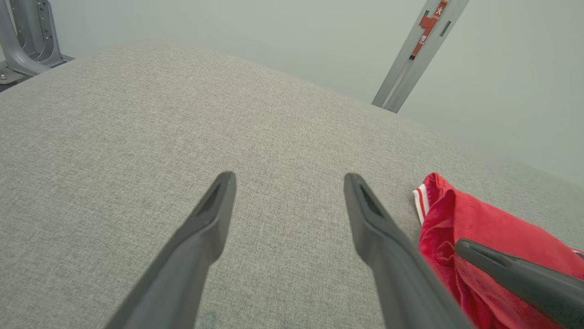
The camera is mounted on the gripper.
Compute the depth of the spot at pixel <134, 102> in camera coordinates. approximately 270 mm
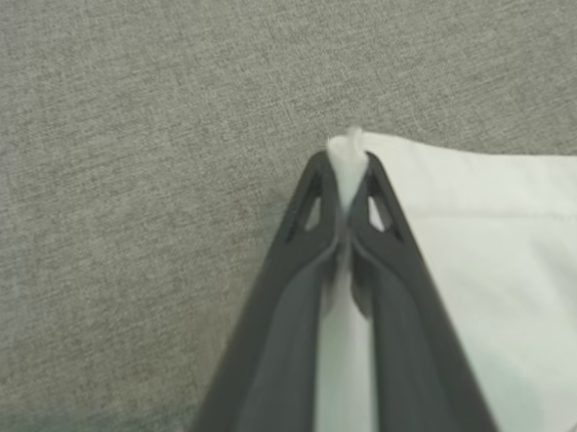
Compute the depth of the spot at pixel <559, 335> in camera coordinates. approximately 133 mm
